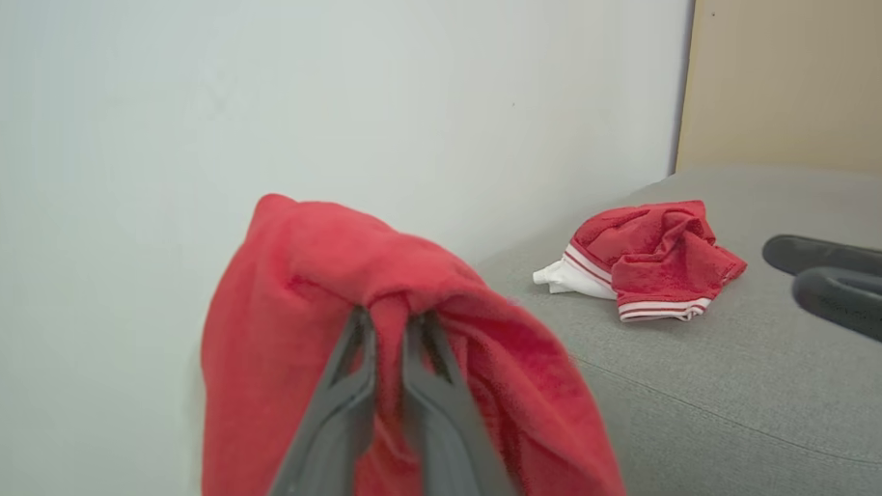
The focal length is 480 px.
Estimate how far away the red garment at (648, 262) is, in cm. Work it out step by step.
Real size ≈ 11.5 cm
Opposite edges: (615, 292), (704, 214)
Apparent size = √((704 − 615)² + (292 − 214)²) = 118 px
Distance = focal length × real size / apparent size = 480 × 11.5 / 118 = 46.8 cm
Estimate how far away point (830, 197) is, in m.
0.725
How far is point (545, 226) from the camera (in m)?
1.013
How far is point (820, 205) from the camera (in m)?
0.703
